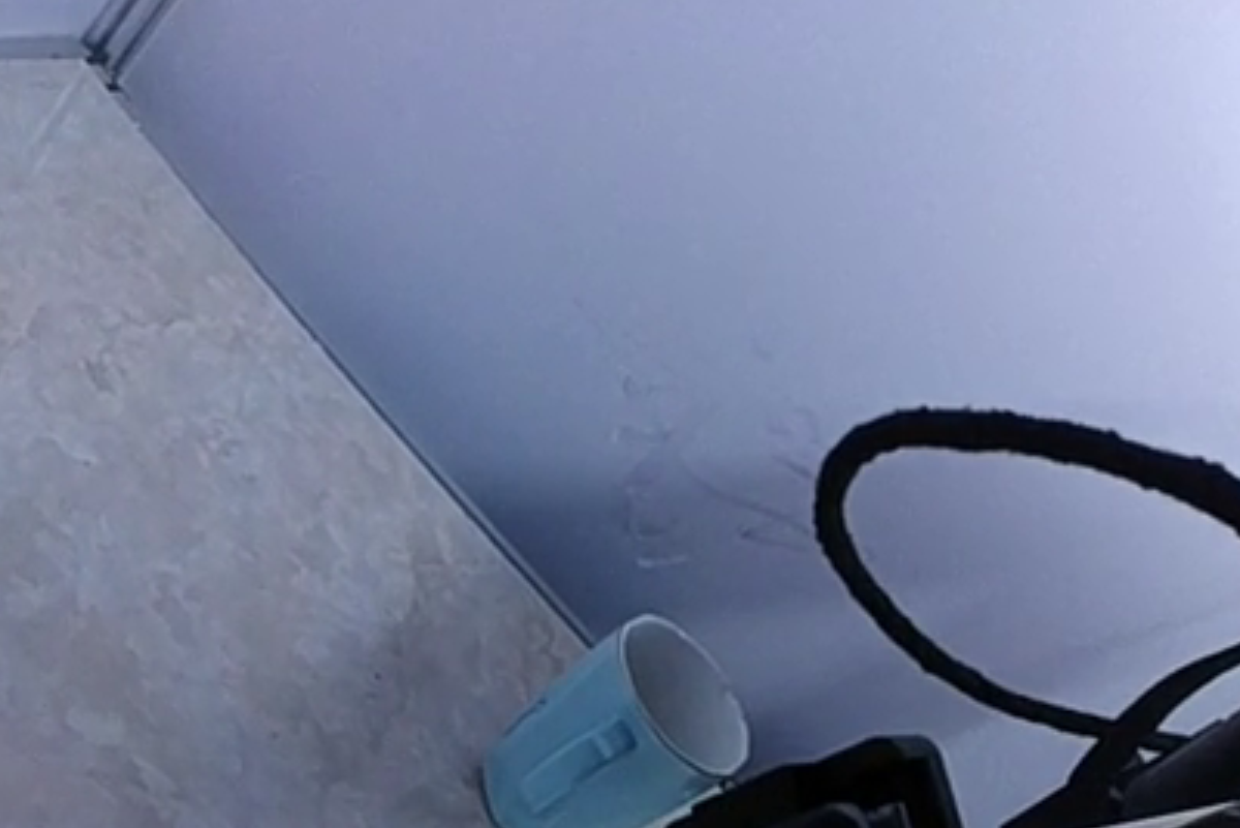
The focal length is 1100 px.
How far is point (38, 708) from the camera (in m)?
0.341
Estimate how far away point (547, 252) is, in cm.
66.5
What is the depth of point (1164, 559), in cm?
66.4
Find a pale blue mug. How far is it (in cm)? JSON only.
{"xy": [643, 730], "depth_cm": 44.8}
